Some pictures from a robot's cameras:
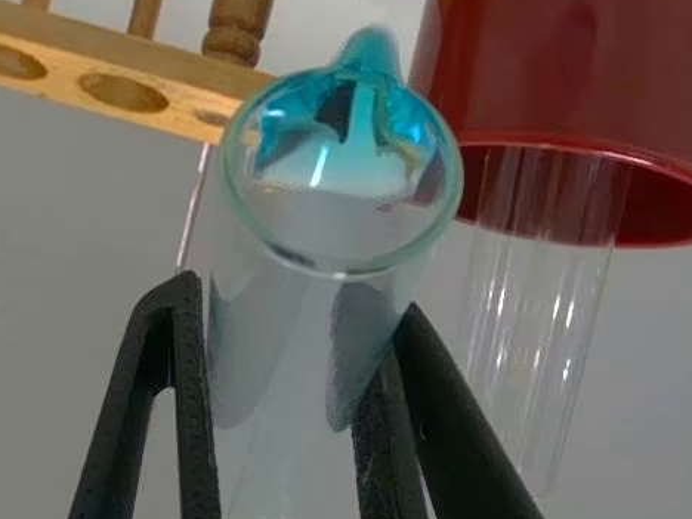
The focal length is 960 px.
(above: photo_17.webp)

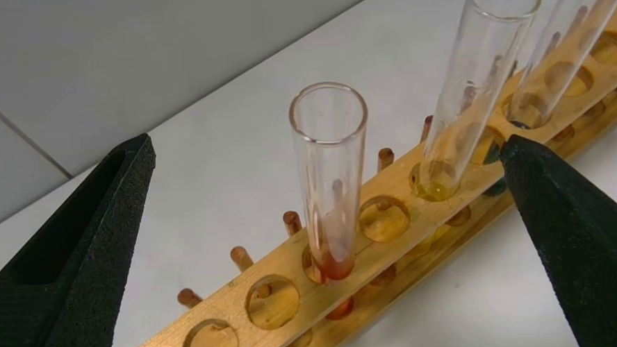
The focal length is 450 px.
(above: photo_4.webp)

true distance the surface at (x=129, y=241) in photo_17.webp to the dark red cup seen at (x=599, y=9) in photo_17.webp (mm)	268
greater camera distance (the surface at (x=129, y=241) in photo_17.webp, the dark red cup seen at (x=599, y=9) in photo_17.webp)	surface at (x=129, y=241) in photo_17.webp
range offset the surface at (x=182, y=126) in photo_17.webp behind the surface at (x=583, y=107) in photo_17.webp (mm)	39
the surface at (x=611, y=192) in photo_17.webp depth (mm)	266
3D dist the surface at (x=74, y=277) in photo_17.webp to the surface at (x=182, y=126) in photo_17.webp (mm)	197
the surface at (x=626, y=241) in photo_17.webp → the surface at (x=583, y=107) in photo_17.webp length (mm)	74
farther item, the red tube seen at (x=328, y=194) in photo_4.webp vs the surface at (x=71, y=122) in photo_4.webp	surface at (x=71, y=122) in photo_4.webp
